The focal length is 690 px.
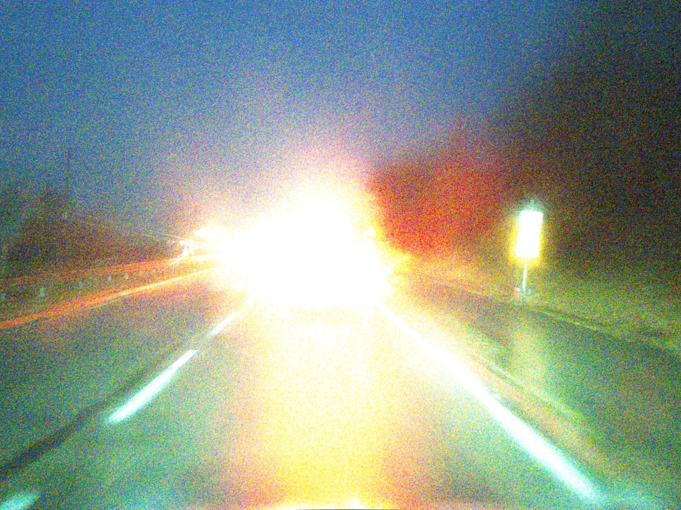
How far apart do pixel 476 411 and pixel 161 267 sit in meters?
25.1

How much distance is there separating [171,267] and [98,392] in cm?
2351

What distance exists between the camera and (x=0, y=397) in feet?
21.7

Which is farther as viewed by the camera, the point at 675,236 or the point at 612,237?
the point at 612,237

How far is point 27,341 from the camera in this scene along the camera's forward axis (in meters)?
10.2

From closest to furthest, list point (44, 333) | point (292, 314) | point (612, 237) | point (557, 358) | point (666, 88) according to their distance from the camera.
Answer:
point (557, 358) → point (44, 333) → point (292, 314) → point (666, 88) → point (612, 237)

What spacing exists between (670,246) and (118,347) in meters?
13.2

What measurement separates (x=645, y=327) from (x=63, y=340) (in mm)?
9917

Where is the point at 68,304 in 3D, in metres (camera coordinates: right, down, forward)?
(-6.13, 1.05, 15.53)

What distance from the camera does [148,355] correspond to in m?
8.99

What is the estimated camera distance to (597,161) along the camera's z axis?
1974cm

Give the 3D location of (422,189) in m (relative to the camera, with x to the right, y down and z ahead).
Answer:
(6.84, -5.23, 57.17)

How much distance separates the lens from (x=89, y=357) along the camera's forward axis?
900cm

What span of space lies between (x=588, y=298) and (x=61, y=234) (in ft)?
128

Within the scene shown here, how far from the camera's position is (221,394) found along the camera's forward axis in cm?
697

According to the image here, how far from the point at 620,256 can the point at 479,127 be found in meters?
5.29

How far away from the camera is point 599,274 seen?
58.0 ft

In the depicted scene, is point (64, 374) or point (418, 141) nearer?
point (64, 374)

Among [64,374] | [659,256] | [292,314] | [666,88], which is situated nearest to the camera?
[64,374]

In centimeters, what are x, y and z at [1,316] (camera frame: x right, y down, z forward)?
(-603, 105, 1229)

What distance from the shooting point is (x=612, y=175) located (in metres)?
19.5

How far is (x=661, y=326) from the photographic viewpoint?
12.3m

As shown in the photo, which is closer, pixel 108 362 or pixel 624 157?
pixel 108 362
